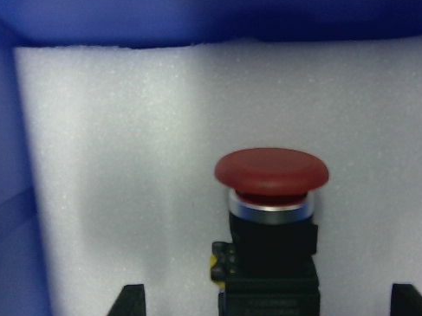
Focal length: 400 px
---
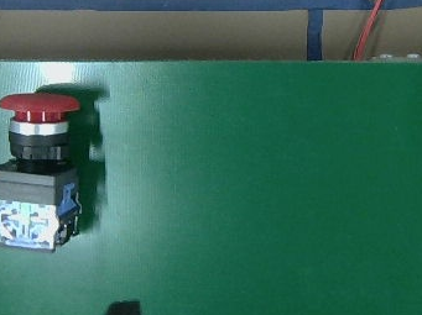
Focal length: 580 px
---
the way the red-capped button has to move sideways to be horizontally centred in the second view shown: right.
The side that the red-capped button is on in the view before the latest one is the right.
